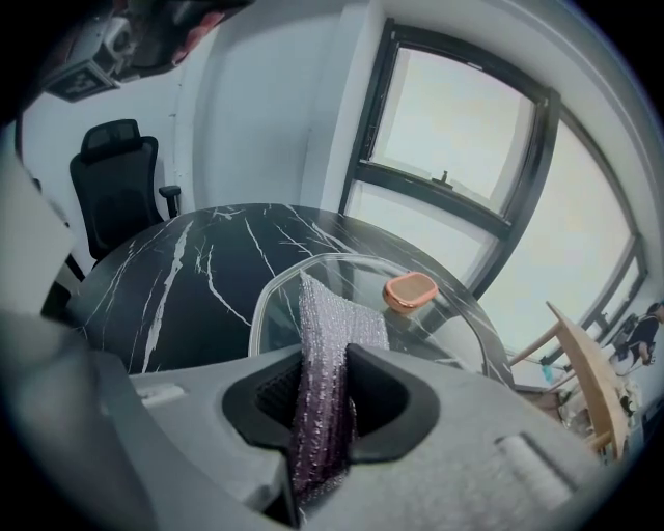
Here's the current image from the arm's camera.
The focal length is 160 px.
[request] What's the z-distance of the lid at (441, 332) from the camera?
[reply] About 0.184 m
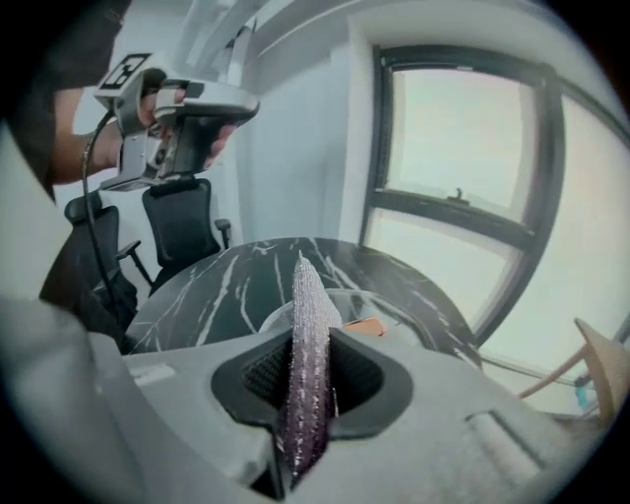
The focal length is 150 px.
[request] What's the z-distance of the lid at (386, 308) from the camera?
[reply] About 0.288 m
